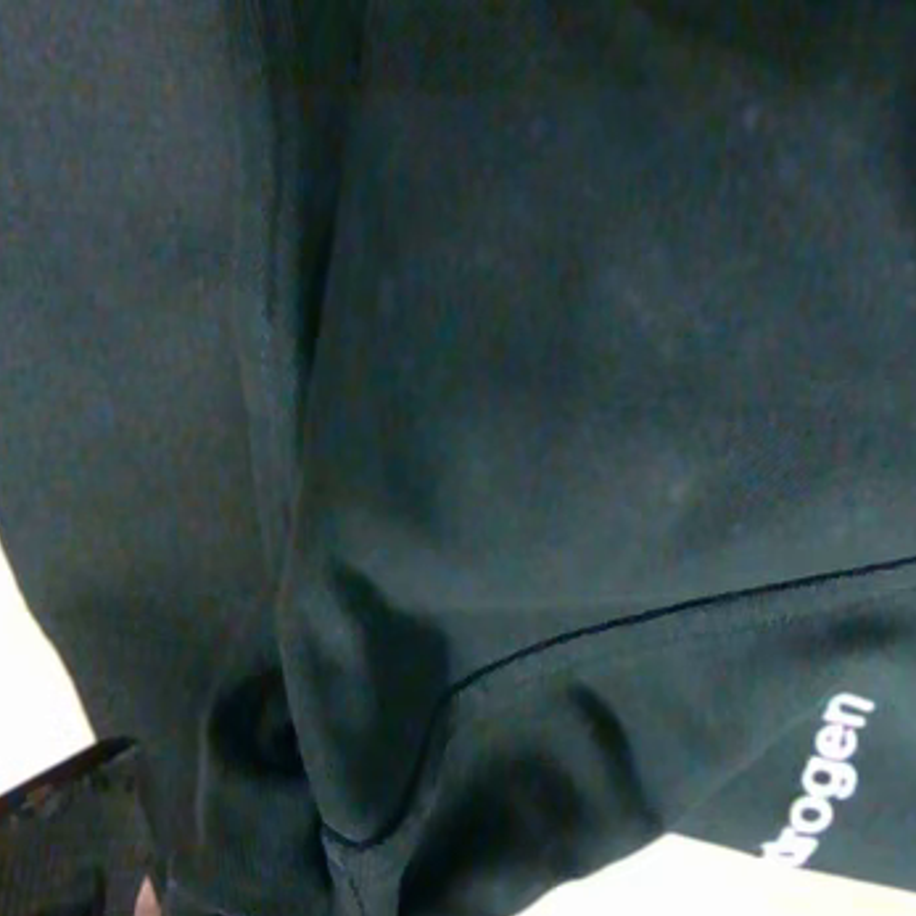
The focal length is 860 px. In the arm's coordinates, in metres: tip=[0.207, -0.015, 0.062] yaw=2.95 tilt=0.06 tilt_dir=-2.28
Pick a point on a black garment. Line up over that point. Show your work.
Black garment: pixel (605, 373)
Spot straight below the gripper: (549, 523)
Offset right in the image ≈ 0.009 m
Offset up in the image ≈ 0.026 m
Image right, in the arm's axes = (cos(yaw), sin(yaw)) = (cos(2.95), sin(2.95)) = (-0.982, 0.190)
Image up, in the arm's axes = (-sin(yaw), cos(yaw)) = (-0.190, -0.982)
Move = offset right × image right + offset up × image up = 0.009 × (-0.982, 0.190) + 0.026 × (-0.190, -0.982) = (-0.014, -0.024) m
New position = tip + move = (0.207, -0.015) + (-0.014, -0.024) = (0.193, -0.039) m
Length of the move = √((-0.014)² + (-0.024)²) = 0.028 m
Lined up to begin with (within 0.02 m)? 0.028 ≥ 0.02, so no
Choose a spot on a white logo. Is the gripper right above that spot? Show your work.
White logo: pixel (830, 774)
Spot straight below the gripper: (549, 523)
Offset right in the image ≈ 0.060 m
Offset up in the image ≈ -0.061 m
Image right, in the arm's axes = (cos(yaw), sin(yaw)) = (cos(2.95), sin(2.95)) = (-0.982, 0.190)
Image up, in the arm's axes = (-sin(yaw), cos(yaw)) = (-0.190, -0.982)
Move = offset right × image right + offset up × image up = 0.060 × (-0.982, 0.190) + (-0.061) × (-0.190, -0.982) = (-0.047, 0.071) m
New position = tip + move = (0.207, -0.015) + (-0.047, 0.071) = (0.160, 0.056) m
Length of the move = √((-0.047)² + 0.071²) = 0.085 m
Lined up (within 0.02 m)? 0.085 ≥ 0.02, so no
